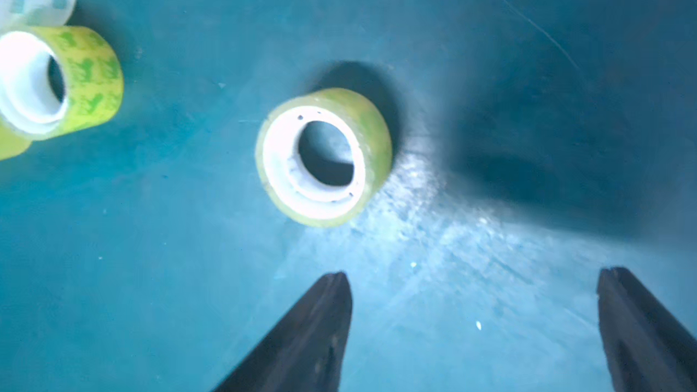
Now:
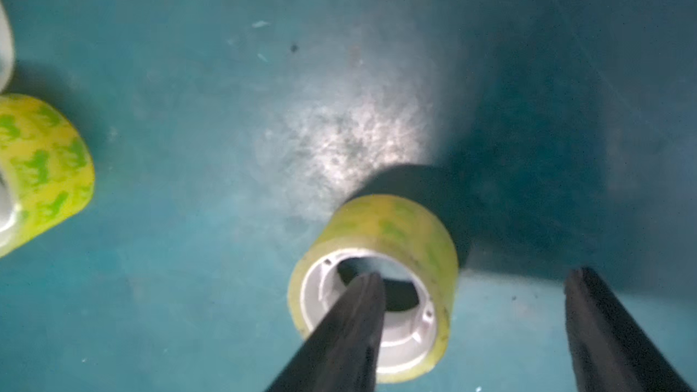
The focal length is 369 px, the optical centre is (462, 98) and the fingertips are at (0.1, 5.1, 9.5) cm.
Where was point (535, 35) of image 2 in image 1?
out of view
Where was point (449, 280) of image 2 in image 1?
[384, 151]
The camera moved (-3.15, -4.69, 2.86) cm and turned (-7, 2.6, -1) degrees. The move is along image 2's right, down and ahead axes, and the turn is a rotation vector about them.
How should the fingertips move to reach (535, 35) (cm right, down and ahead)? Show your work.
Match in image 1: out of view, so can't triangulate
Depth ≈ 9.1 cm
Right of the camera ≈ 1.8 cm
Down from the camera ≈ -1.4 cm
Offset = (right, down, depth) − fingertips = (1.8, -1.4, 9.1) − (0.1, 5.1, 9.5) = (1.7, -6.5, -0.4) cm
If I closed now, would that point be between the fingertips? no
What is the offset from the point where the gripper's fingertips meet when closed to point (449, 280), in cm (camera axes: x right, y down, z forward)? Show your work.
Match in image 1: (384, 151)
Lens distortion: small
Without the rotation = (384, 151) rotated by (7, -2.6, 1) degrees = (367, 104)
Parallax in y = 104 − 280 = -176 px
Pixels from centre = 104 − 98 = 6 px
Depth = (focal length × move down − pixels from centre × move ahead) ÷ parallax = (369 × (-4.69) − 6 × 2.86) ÷ (-176) = (-1730.61 − 17.16) ÷ (-176) = -1747.77 ÷ (-176) = 9.9 cm
Right of the camera ≈ -0.4 cm
Down from the camera ≈ 4.6 cm
Offset = (right, down, depth) − fingertips = (-0.4, 4.6, 9.9) − (0.1, 5.1, 9.5) = (-0.5, -0.5, 0.4) cm
If I closed now, would that point be between the fingertips? maybe
